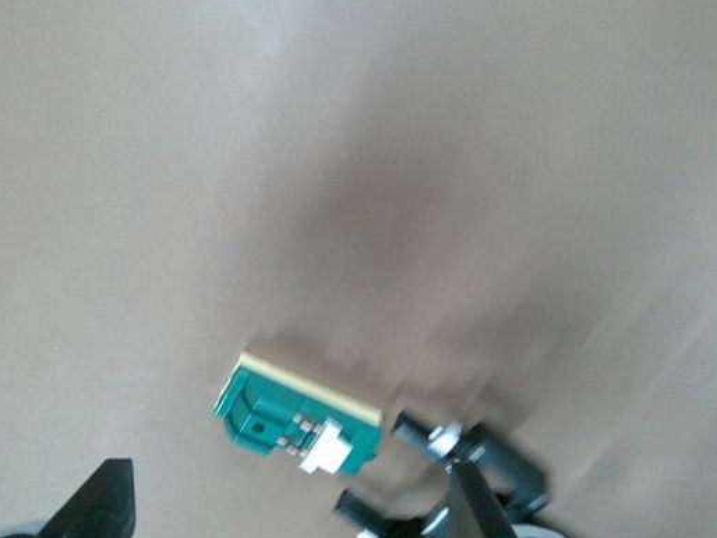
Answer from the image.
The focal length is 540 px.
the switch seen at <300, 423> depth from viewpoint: 376 mm
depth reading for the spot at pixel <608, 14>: 328 mm
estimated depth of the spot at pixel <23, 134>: 330 mm
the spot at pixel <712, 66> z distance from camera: 343 mm
